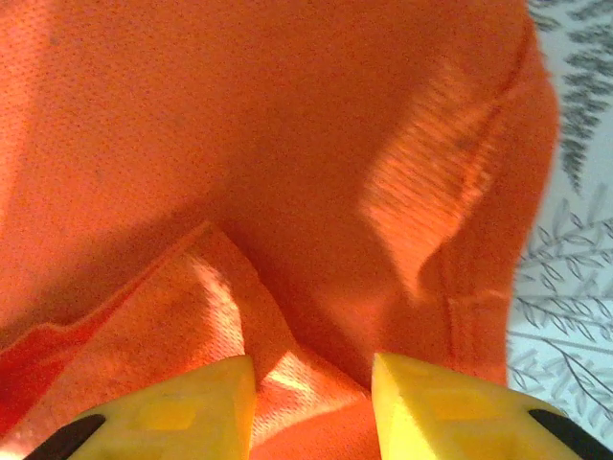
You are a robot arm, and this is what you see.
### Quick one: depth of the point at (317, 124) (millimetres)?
About 84 mm.

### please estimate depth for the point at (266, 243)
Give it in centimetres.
Roughly 9.4 cm.

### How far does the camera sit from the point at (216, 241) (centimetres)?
Around 9.1 cm.

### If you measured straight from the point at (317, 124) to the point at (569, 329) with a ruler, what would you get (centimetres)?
It's about 8.3 cm.

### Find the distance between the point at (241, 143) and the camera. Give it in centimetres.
Approximately 8.7 cm.

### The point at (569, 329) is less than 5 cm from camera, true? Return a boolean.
false

